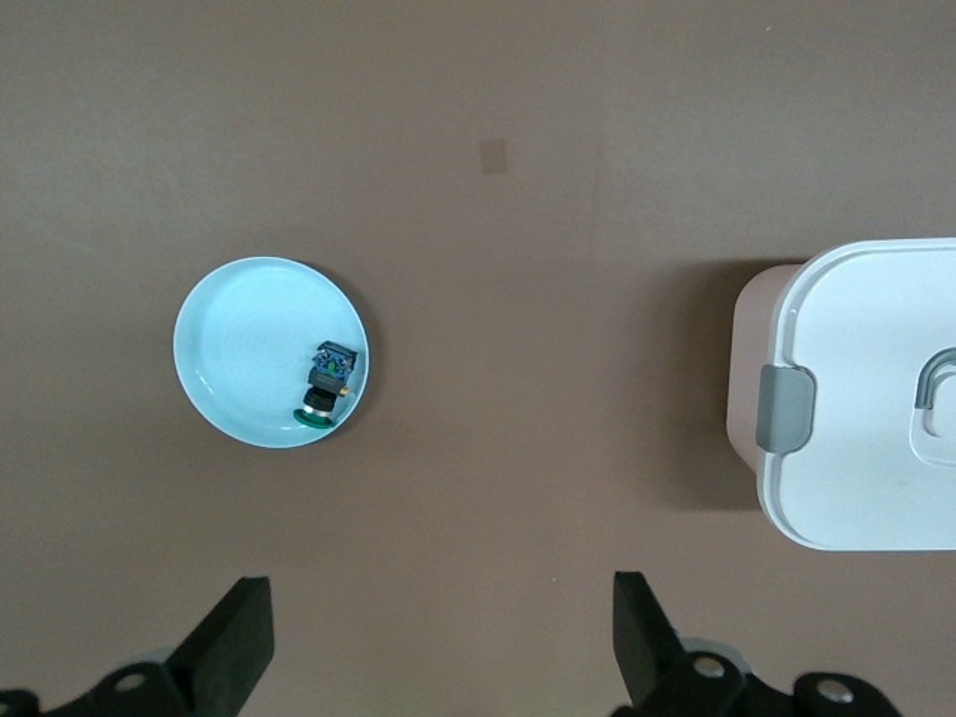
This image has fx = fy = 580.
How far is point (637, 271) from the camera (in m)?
0.55
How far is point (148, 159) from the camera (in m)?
0.53
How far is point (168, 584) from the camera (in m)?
0.62
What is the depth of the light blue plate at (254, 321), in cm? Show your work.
Physical span ≈ 18.4 cm
Opposite edges: (174, 352), (368, 352)
Span in the image = 368 − 174 = 194 px
Distance from the camera = focal length × physical span / span in the image = 580 × 18.4 / 194 = 55.0 cm
